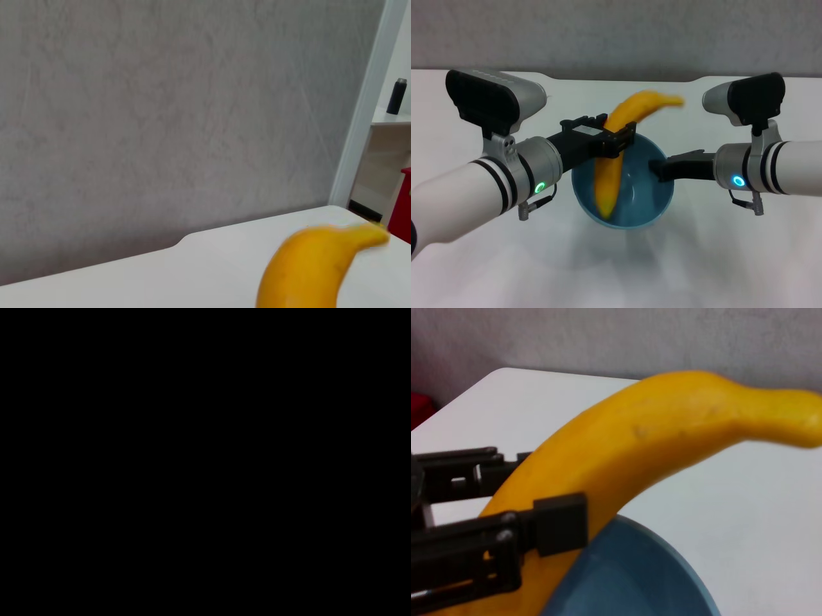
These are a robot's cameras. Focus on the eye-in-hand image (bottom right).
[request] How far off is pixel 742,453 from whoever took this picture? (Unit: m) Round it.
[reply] approx. 0.44 m
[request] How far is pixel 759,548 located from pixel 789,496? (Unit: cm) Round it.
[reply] approx. 7 cm
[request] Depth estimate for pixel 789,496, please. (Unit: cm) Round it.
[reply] approx. 38 cm
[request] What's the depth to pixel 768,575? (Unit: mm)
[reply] approx. 320 mm
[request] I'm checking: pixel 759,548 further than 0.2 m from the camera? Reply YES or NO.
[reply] YES
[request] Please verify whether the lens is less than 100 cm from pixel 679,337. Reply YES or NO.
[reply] YES
